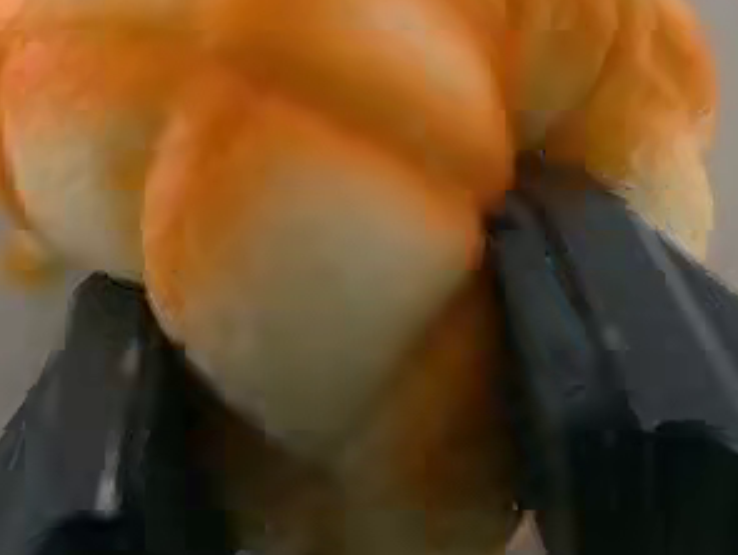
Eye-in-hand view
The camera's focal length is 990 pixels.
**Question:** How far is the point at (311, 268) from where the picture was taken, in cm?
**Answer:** about 6.3 centimeters

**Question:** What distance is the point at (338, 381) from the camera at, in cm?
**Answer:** about 6.8 centimeters

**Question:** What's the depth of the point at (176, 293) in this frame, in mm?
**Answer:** about 63 millimeters

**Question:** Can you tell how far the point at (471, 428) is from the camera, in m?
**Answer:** about 0.074 meters

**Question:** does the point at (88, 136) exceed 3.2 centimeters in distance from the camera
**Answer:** yes

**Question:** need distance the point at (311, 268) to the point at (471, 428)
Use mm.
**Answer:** about 19 millimeters

